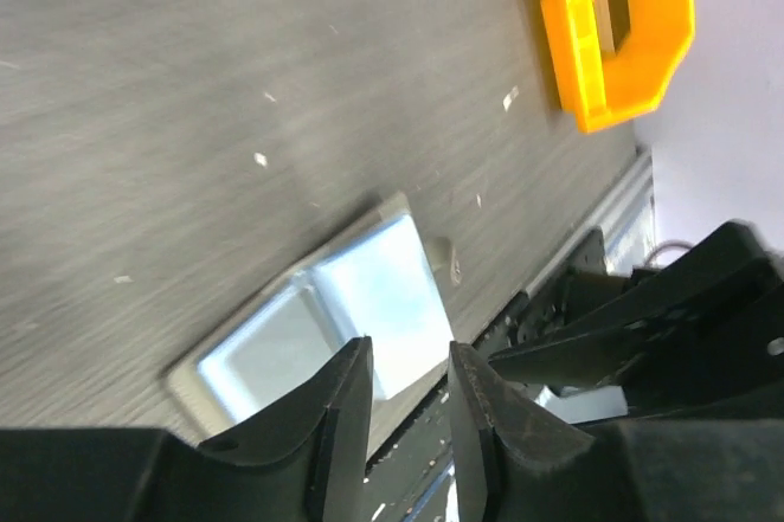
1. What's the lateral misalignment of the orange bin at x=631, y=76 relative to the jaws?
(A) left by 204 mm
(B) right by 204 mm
B
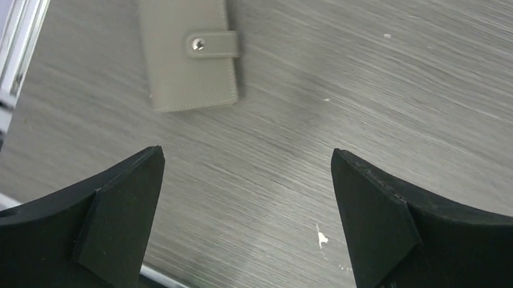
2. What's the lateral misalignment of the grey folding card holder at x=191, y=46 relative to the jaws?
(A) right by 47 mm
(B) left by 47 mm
B
